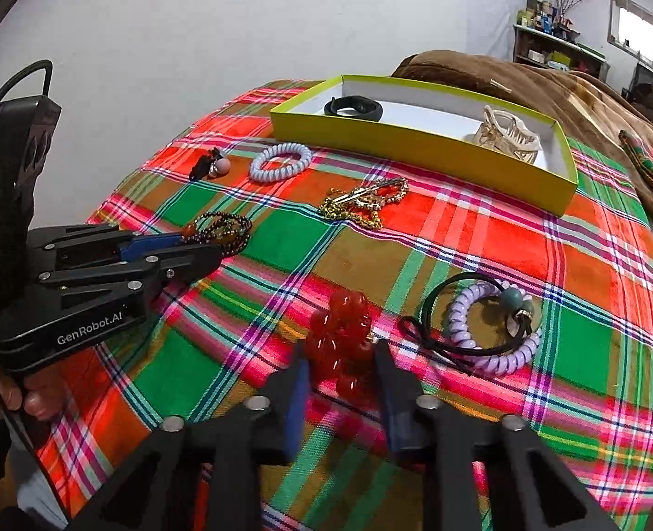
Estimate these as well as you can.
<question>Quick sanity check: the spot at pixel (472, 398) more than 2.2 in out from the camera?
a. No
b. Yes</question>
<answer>b. Yes</answer>
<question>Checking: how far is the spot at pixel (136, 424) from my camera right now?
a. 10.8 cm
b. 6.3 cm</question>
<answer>a. 10.8 cm</answer>
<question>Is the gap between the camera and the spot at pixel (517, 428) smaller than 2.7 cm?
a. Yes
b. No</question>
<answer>b. No</answer>
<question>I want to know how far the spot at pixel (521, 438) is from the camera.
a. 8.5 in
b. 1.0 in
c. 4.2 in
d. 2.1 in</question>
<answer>d. 2.1 in</answer>
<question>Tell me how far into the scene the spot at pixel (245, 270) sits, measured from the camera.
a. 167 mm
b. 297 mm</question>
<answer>a. 167 mm</answer>
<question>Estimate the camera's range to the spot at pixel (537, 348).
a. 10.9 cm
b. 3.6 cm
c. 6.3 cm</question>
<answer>a. 10.9 cm</answer>
